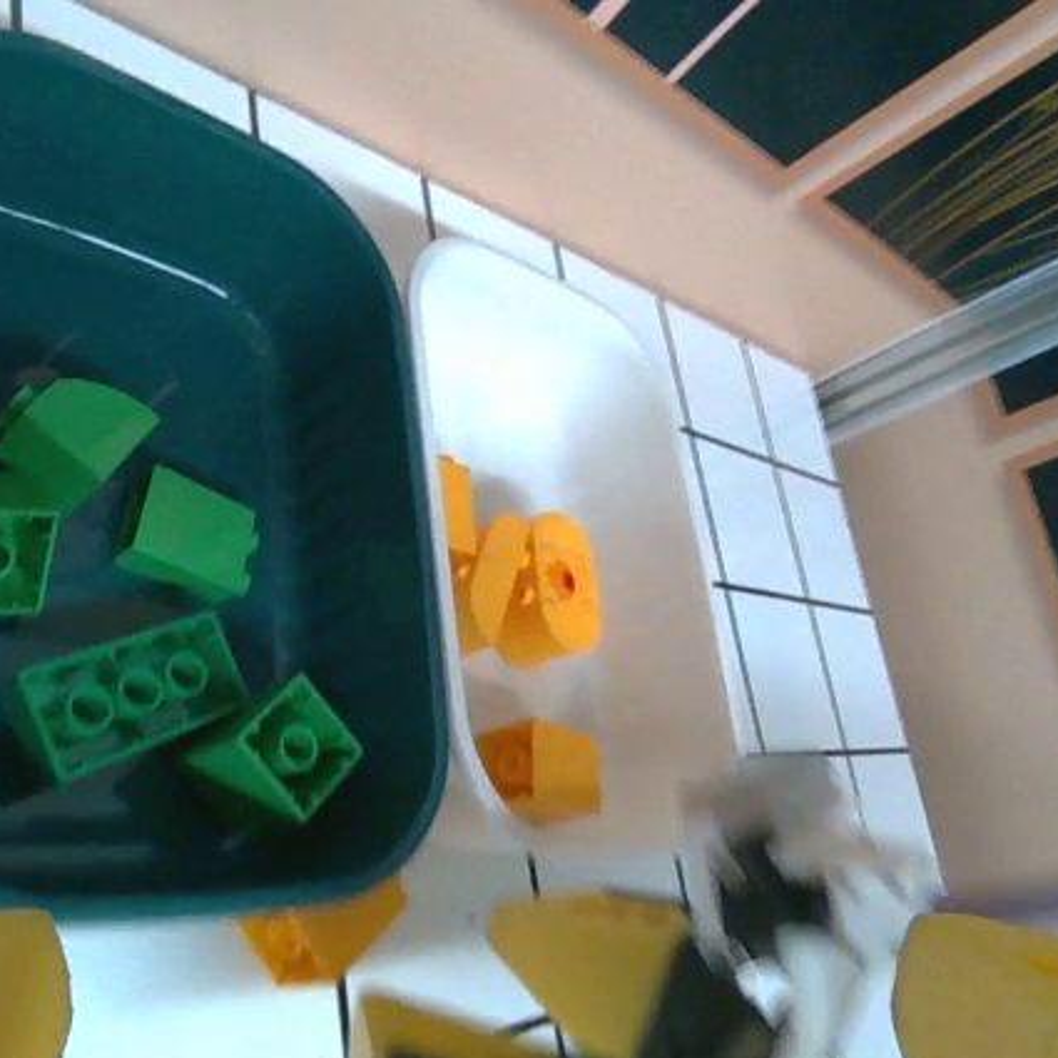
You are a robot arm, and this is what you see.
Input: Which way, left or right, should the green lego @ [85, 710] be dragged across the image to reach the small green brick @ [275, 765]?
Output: right
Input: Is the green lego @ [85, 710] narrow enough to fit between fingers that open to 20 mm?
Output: No.
